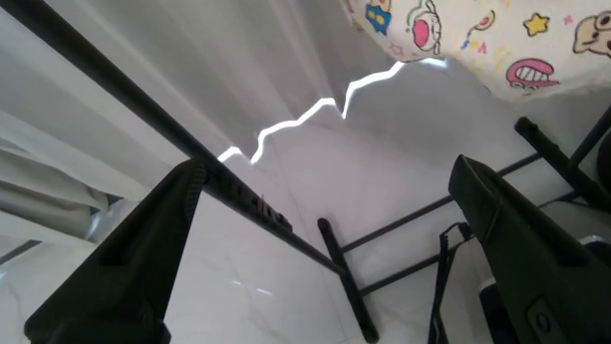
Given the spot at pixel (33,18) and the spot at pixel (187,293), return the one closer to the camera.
spot at pixel (33,18)
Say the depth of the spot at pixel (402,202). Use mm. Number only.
1065
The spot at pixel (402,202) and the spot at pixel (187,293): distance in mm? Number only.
828
